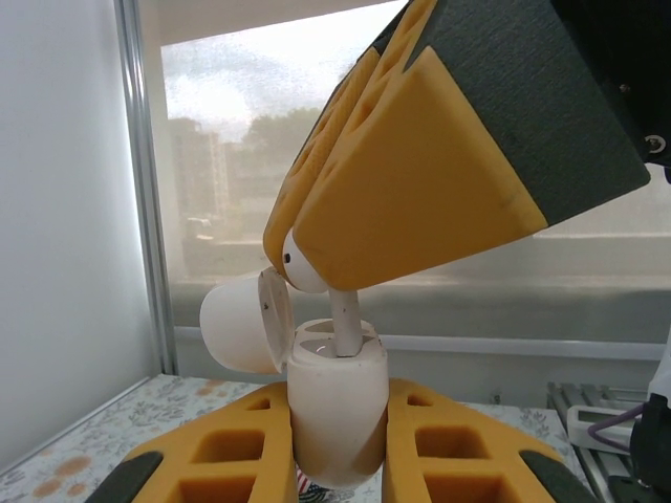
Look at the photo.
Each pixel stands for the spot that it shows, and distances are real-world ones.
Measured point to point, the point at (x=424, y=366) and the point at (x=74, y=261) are 64.1 cm apart.
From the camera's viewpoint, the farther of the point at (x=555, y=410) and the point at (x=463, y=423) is the point at (x=555, y=410).
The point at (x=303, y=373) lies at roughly 7.6 cm from the camera.
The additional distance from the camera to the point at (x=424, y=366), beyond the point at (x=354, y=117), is 69.1 cm.
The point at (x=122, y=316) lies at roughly 78.5 cm from the camera.
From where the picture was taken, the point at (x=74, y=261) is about 68.7 cm away.
